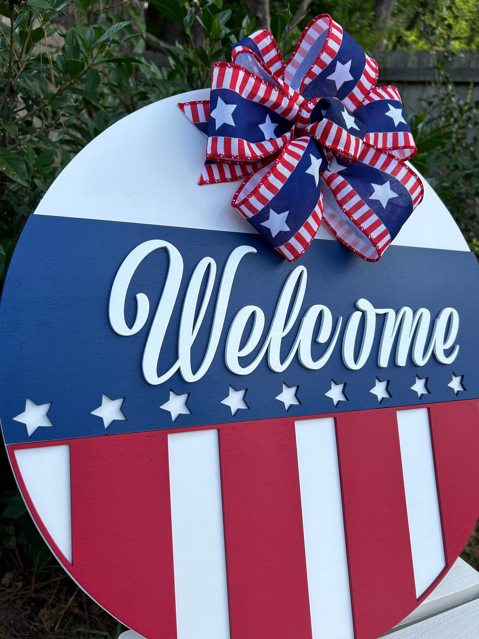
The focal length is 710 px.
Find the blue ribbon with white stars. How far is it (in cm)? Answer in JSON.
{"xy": [309, 141], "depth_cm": 58.9}
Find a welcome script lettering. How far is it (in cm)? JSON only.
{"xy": [278, 329], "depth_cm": 59.2}
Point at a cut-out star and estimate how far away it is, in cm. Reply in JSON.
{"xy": [34, 416], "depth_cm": 50.7}
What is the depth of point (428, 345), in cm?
66.6
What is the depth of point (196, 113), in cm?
58.5
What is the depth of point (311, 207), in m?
0.58
